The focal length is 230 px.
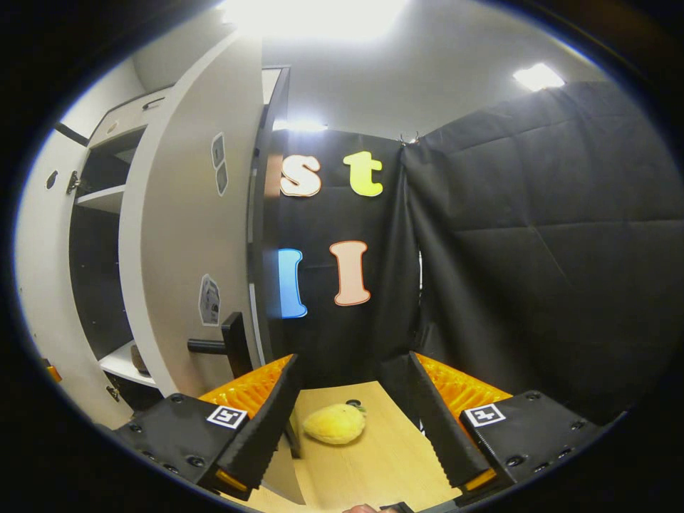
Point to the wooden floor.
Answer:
(380,463)

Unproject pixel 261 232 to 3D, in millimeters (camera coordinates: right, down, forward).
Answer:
(-113, -38, 306)

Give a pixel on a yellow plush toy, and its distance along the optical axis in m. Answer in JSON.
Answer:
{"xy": [334, 424], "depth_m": 0.448}

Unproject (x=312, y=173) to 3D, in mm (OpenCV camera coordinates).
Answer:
(-135, -420, 953)

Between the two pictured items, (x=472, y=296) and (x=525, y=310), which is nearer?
(x=525, y=310)

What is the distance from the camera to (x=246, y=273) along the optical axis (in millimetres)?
298

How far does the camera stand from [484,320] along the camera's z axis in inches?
25.86

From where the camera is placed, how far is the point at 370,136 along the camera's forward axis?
3.658ft

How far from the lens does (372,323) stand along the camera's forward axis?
992 mm

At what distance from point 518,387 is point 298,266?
38.44 inches

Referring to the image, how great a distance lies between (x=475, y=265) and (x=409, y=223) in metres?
0.44

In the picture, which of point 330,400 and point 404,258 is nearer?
point 330,400

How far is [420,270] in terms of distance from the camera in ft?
3.31

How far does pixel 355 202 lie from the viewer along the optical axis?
39.71 inches

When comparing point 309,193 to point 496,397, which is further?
point 309,193

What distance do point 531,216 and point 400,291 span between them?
0.68m

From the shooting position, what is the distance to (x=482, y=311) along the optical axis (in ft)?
2.21

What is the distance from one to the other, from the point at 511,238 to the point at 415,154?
2.421 feet

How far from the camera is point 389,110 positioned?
1144 millimetres
